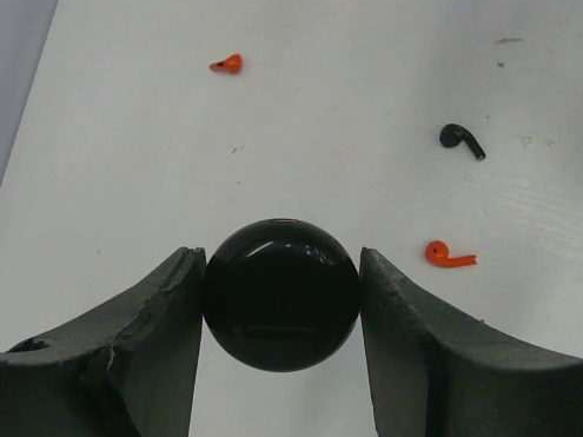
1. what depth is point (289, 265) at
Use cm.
13.3 centimetres
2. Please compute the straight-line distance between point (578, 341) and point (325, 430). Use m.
0.176 metres
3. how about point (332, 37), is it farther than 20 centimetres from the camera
yep
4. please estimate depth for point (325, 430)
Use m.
0.335 metres
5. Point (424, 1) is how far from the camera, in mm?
326 millimetres
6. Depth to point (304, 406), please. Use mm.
344 millimetres
